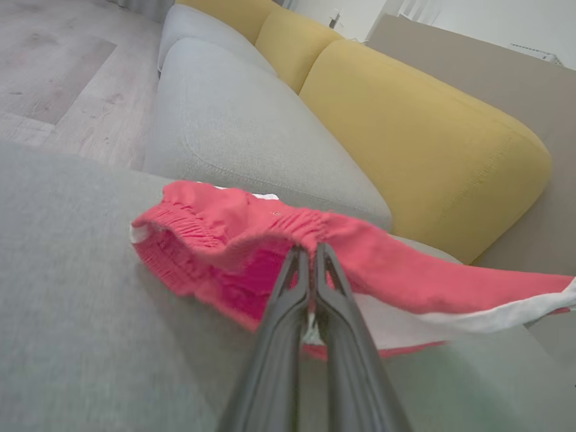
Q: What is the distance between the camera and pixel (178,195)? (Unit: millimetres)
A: 203
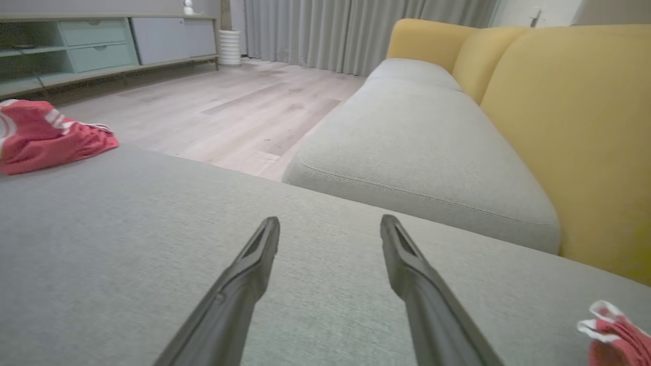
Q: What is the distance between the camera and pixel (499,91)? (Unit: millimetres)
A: 1021
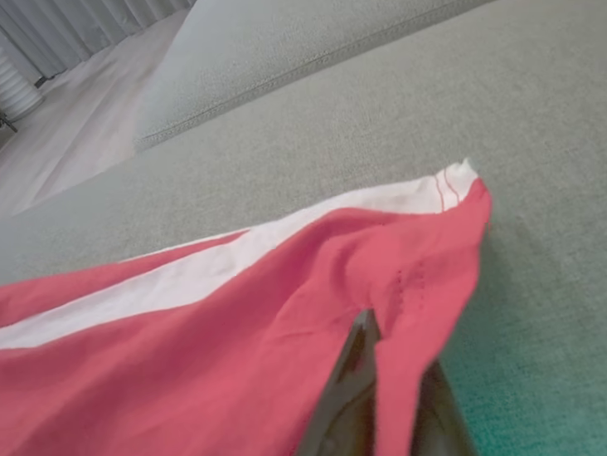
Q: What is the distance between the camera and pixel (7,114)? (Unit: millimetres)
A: 3059
